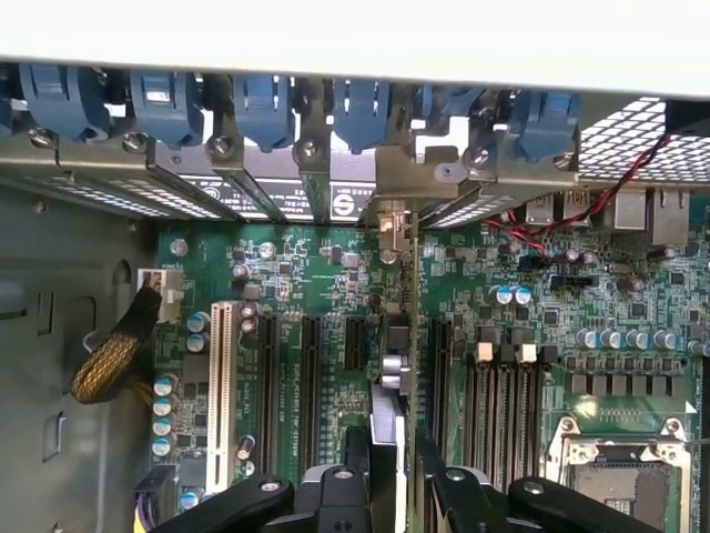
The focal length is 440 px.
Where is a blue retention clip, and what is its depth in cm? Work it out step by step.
Pixel: (362, 110)
Edges: (334, 116), (387, 116)
Span in pixels = 387 - 334 = 53 px
Actual span ≈ 1.1 cm
Distance = focal length * actual span / span in pixels = 440 * 1.1 / 53 = 9.1 cm
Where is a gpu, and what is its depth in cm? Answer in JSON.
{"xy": [391, 418], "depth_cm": 12.6}
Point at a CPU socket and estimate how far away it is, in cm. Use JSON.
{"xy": [620, 472], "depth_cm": 21.7}
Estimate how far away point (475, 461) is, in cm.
21.3
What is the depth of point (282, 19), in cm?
6.0
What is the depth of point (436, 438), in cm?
21.1
